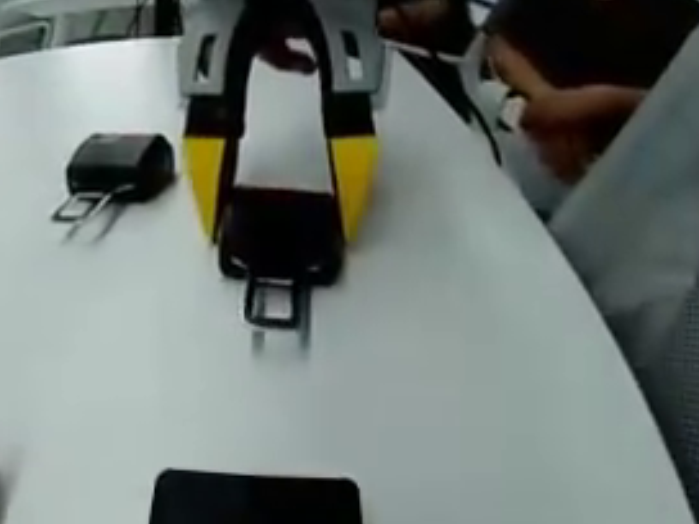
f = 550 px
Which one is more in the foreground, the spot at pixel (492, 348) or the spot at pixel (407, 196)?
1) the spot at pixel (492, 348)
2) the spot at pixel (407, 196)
1)
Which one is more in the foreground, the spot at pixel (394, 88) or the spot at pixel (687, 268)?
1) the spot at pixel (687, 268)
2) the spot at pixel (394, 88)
1)
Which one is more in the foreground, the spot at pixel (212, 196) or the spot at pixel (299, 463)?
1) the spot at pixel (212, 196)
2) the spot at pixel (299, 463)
2)
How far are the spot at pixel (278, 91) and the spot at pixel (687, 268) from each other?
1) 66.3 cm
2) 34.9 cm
2)
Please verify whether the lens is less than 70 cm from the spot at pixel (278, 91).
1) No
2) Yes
2)
